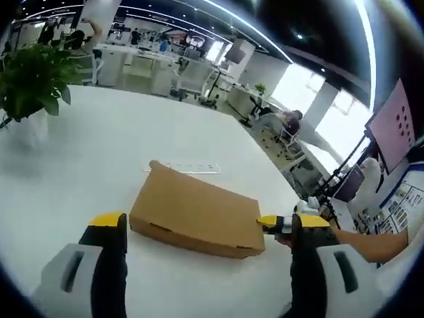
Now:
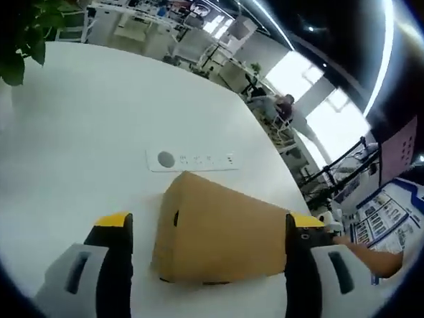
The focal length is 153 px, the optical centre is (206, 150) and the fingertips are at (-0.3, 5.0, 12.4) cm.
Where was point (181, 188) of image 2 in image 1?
[151, 179]
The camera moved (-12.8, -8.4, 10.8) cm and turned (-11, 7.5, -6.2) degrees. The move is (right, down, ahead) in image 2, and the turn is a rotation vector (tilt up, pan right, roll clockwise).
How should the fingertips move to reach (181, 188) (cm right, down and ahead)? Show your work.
Same point in image 1: (151, 179)
Lens distortion: small
Without the rotation = (151, 179) rotated by (11, -7.5, 6.2) degrees = (127, 143)
Disparity in x = 127 - 181 = -54 px
Pixels from centre = 127 - 206 = -79 px
Depth = (focal length · move right - pixels from centre · move ahead) / disparity = (153 · (-12.8) - (-79) · 10.8) / (-54) = (-1958.4 - (-853.2)) / (-54) = -1105.2 / (-54) = 20.5 cm
Right of the camera ≈ -3.5 cm
Down from the camera ≈ 5.3 cm
From the fingertips = (right, down, depth) - fingertips = (-3.5, 5.3, 20.5) - (-0.3, 5.0, 12.4) = (-3.2, 0.3, 8.1) cm
Between the fingers? no
